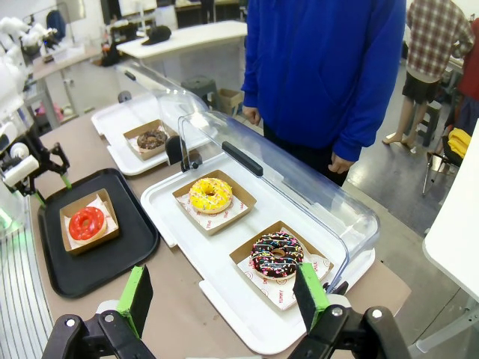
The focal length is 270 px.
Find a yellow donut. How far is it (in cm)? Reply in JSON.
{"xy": [210, 194], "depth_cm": 59.6}
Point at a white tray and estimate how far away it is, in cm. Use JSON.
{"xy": [250, 313], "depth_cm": 42.1}
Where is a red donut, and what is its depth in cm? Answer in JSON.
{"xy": [87, 222], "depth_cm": 53.6}
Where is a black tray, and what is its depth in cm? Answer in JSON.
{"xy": [75, 274], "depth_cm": 46.8}
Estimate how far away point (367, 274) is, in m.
0.464
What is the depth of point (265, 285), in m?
0.452
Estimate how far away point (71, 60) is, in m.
1.784
